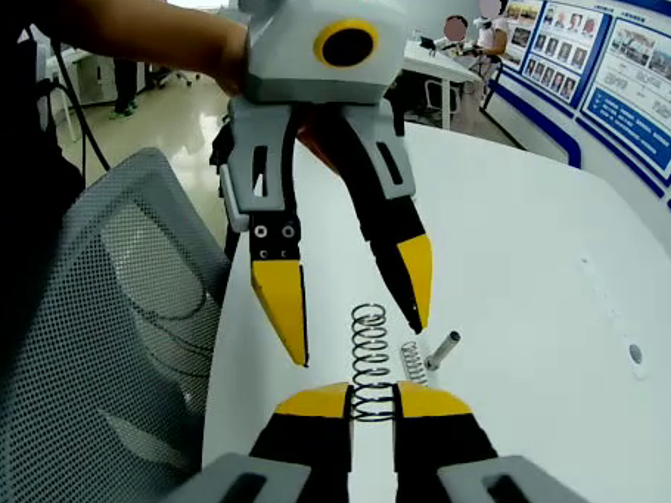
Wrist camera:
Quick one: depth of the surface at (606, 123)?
164.2 cm
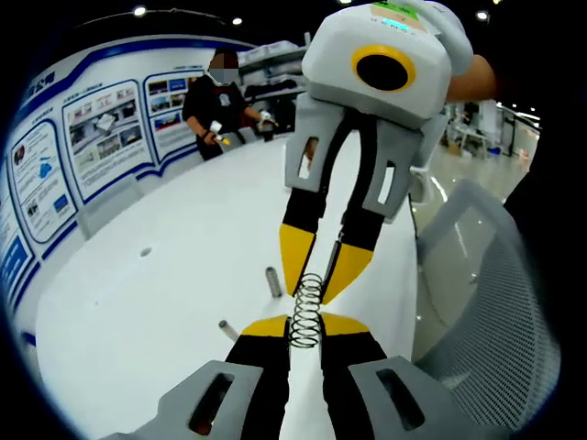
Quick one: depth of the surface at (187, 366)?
18.1 cm
